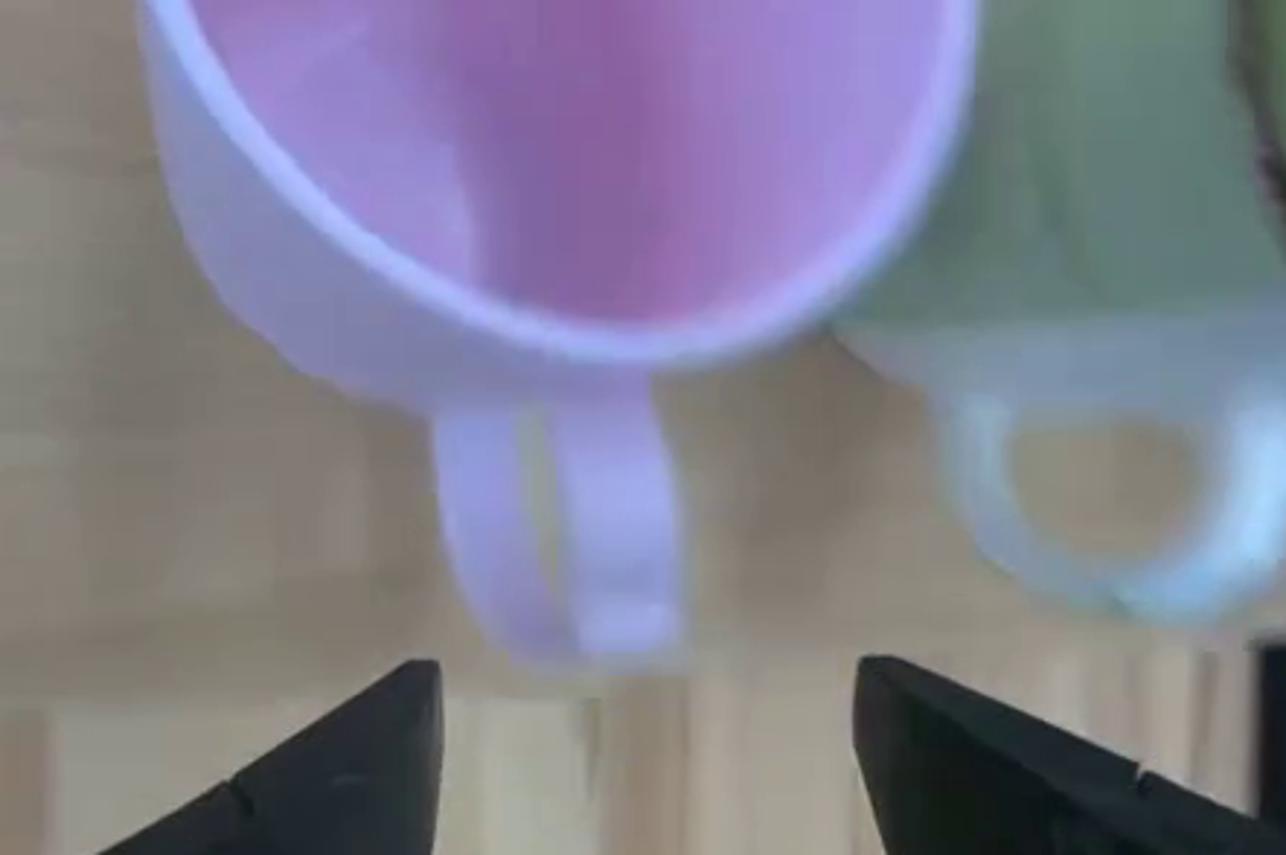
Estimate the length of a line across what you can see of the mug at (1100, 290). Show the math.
Real size: about 8.5 cm
Endpoints: (981, 62), (1256, 588)
Apparent size = sqrt((1256 - 981)^2 + (588 - 62)^2) = 594 px
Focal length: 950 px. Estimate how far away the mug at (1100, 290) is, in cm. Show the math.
Distance = focal length * real size / apparent size = 950 * 8.5 / 594 = 13.6 cm
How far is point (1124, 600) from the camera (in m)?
0.14
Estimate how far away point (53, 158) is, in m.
0.15
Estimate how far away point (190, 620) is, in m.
0.16
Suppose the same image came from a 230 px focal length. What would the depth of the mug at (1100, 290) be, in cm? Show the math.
Distance = focal length * real size / apparent size = 230 * 8.5 / 594 = 3.3 cm
